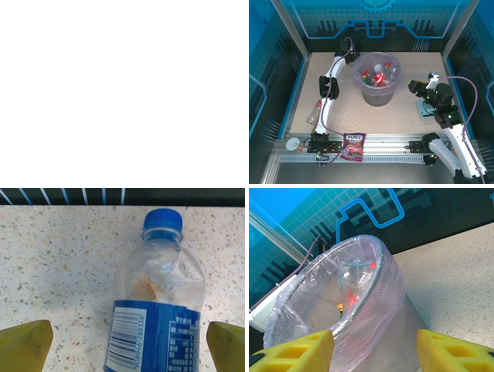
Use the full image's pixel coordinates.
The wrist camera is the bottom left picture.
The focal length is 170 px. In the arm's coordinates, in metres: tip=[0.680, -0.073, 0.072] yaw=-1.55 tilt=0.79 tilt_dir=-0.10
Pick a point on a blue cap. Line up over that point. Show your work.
Blue cap: at (162, 219)
Spot straight below the gripper: (122, 327)
Gap right in the picture ≈ 0.026 m
Gap up in the picture ≈ 0.076 m
Picture right, in the arm's axes = (cos(yaw), sin(yaw)) = (cos(-1.55), sin(-1.55)) = (0.021, -1.000)
Picture up, in the arm's axes = (-sin(yaw), cos(yaw)) = (1.000, 0.021)
Move = gap right × picture right + gap up × picture up = 0.026 × (0.021, -1.000) + 0.076 × (1.000, 0.021) = (0.077, -0.024) m
Target = tip + move = (0.680, -0.073) + (0.077, -0.024) = (0.757, -0.097) m
Length of the move = √(0.077² + (-0.024)²) = 0.081 m
Already lined up (within 0.02 m)? 0.081 ≥ 0.02, so no
